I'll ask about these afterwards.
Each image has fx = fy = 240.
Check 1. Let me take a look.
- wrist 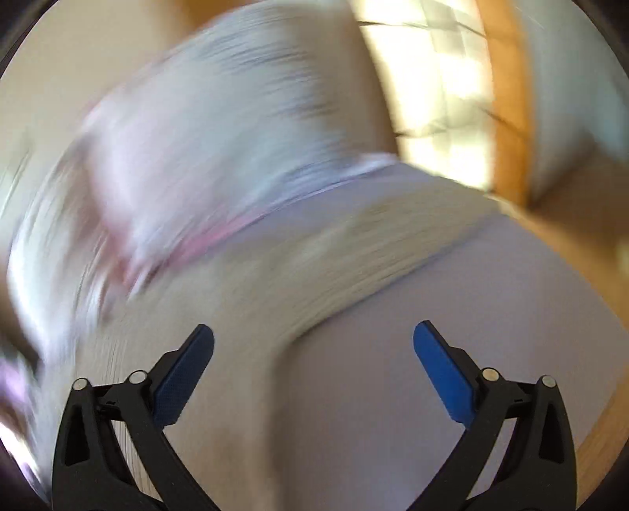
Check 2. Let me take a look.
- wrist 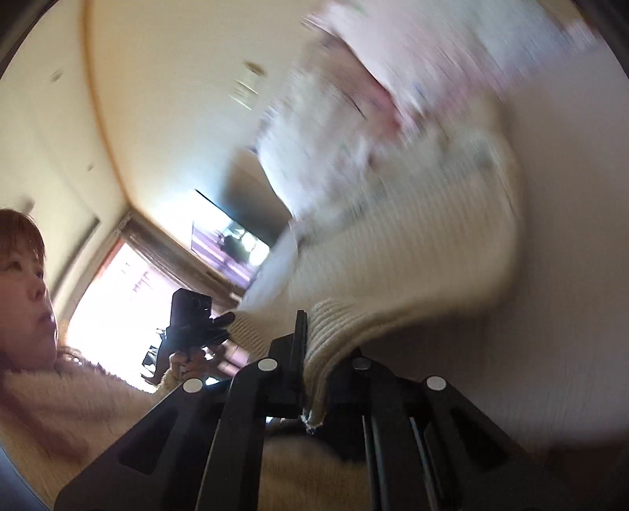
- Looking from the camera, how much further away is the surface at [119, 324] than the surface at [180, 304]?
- 243.5 cm
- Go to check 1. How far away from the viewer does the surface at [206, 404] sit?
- 17.0 cm
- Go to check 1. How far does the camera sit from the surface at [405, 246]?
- 22.3 cm
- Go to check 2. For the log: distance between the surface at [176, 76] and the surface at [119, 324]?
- 378.8 cm
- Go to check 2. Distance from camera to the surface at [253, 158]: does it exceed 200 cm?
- no
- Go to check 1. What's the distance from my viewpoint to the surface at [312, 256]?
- 25.8 cm
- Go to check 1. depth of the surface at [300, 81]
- 29.6 cm
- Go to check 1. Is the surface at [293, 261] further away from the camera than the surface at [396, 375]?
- yes
